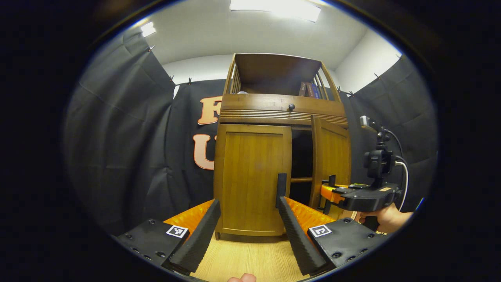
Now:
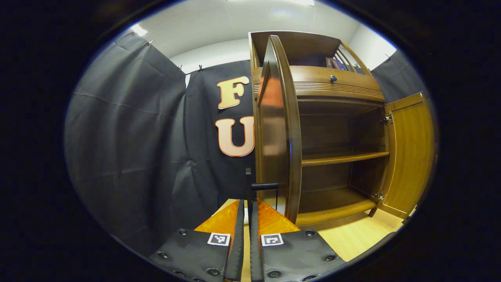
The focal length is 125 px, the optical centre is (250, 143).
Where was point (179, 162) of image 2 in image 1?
[156, 167]
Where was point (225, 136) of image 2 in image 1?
[200, 149]
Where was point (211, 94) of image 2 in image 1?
[194, 108]
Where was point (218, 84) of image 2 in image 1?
[202, 100]
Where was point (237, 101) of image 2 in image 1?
[215, 119]
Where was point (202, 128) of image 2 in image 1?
[181, 139]
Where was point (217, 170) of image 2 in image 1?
[190, 180]
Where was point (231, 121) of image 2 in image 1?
[207, 137]
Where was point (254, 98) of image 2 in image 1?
[219, 122]
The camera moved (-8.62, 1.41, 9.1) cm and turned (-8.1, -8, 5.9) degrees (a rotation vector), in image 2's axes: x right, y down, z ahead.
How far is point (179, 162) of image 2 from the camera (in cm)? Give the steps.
Same point in image 1: (156, 167)
Lens distortion: too large to triangulate
Depth ~ 82.8 cm
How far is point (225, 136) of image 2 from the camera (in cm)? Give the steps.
Same point in image 1: (200, 149)
Lens distortion: small
Without the rotation = (200, 149) rotated by (8.1, 8, -5.9) degrees = (219, 135)
Shift in x = 219 - 225 = -6 px, too small to triangulate
Depth ~ 95.6 cm
